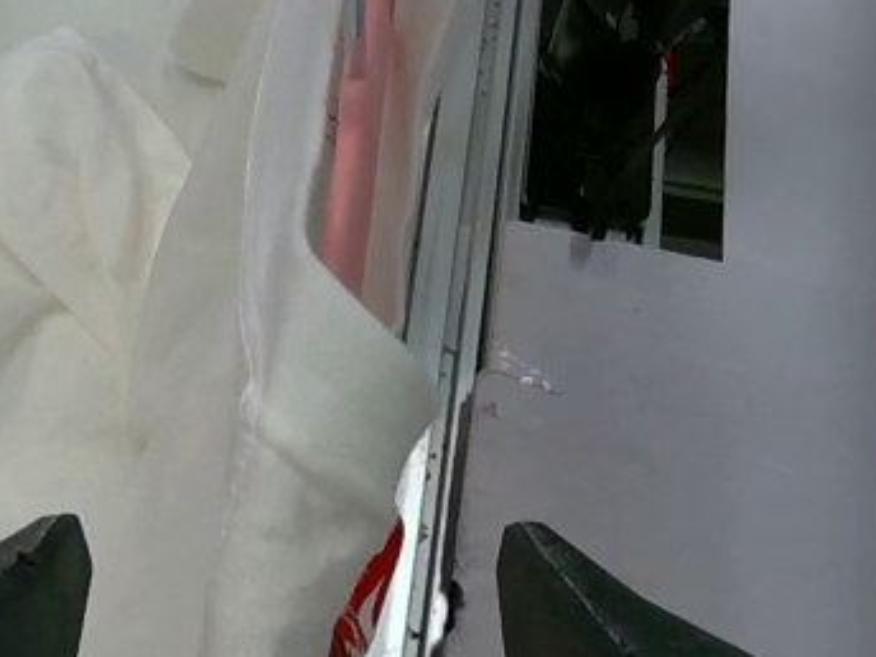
the cloth at pixel (255, 576) ahead of fingertips along the approach axis = 0.006 meters
the cloth at pixel (255, 576) L-R distance from jaws = 0.006 meters left
